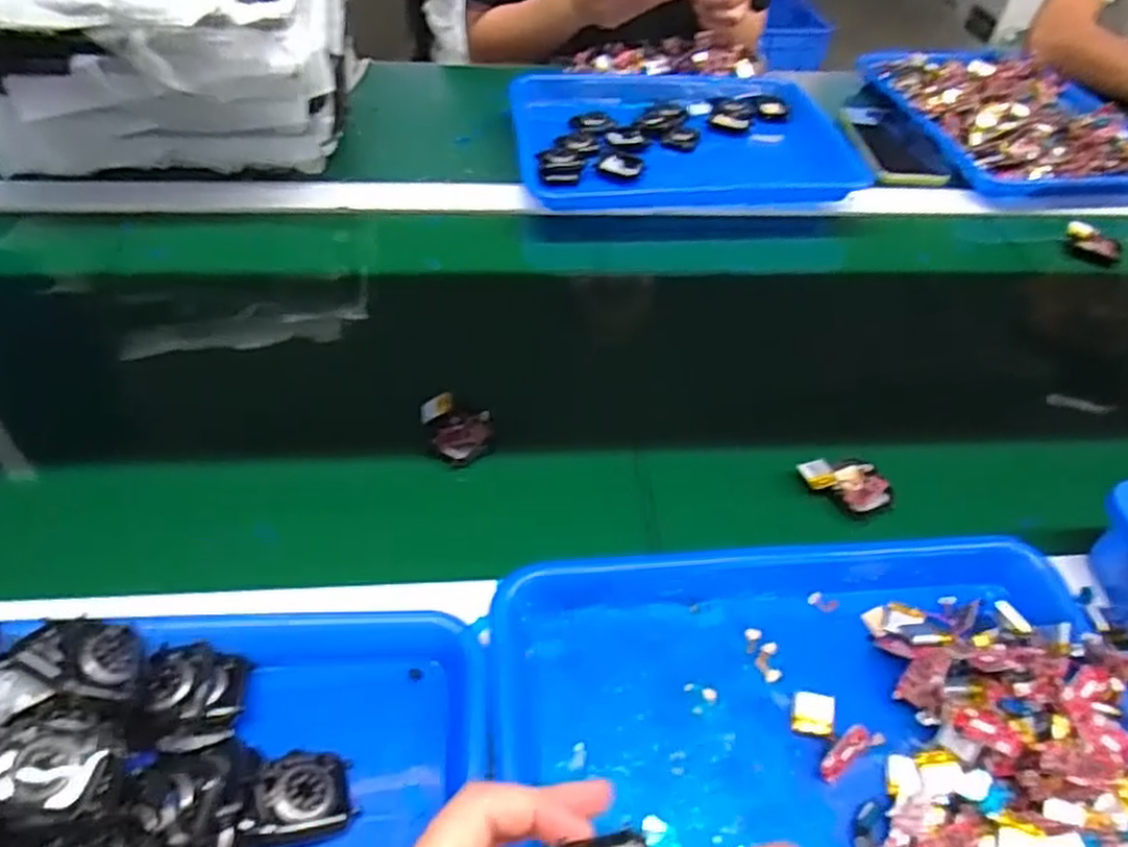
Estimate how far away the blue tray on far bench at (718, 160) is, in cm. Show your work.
Edge pixels: (514, 146), (854, 146)
Physical span ≈ 35.4 cm
Apparent span = 854 - 514 = 340 px
Focal length ≈ 770 px
Distance = focal length · physical span / apparent span = 770 · 35.4 / 340 = 80.2 cm
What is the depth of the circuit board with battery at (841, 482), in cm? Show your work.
Edge pixels: (810, 460), (890, 505)
Physical span ≈ 6.2 cm
Apparent span = √((890 - 810)² + (505 - 460)²) = 92 px
Distance = focal length · physical span / apparent span = 770 · 6.2 / 92 = 51.9 cm
